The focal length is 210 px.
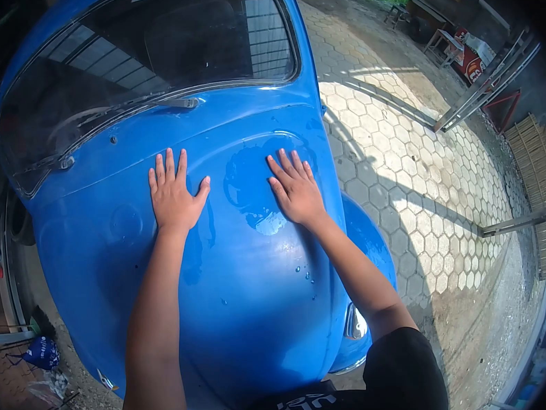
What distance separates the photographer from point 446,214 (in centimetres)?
159.6

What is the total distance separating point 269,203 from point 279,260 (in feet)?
0.422

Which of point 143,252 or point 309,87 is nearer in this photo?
point 143,252

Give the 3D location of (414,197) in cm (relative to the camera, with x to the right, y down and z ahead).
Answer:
(126.2, -8.0, 158.8)

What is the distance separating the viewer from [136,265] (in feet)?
1.254

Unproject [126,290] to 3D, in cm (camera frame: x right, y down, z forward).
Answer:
(-32.9, 19.0, 36.4)

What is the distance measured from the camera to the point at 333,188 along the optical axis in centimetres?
55.7

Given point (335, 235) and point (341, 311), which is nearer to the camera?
point (335, 235)

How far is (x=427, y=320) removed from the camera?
132.1 centimetres

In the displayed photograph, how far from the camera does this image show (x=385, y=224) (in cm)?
147.0

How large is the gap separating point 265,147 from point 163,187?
251 mm

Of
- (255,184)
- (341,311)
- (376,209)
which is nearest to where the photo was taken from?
(255,184)

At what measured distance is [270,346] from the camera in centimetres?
44.5

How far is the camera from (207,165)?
453mm

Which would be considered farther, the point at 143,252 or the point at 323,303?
the point at 323,303

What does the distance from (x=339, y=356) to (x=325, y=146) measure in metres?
0.739

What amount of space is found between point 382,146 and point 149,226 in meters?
1.862

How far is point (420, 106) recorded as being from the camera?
1.866m

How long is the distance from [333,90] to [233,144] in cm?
169.4

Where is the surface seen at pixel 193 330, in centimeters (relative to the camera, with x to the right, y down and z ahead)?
(-17.7, 28.3, 39.4)

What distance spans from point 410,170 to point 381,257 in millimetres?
1397

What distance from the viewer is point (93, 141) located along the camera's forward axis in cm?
39.8

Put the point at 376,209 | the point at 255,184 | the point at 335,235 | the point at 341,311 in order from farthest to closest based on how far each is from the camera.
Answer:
the point at 376,209, the point at 341,311, the point at 255,184, the point at 335,235
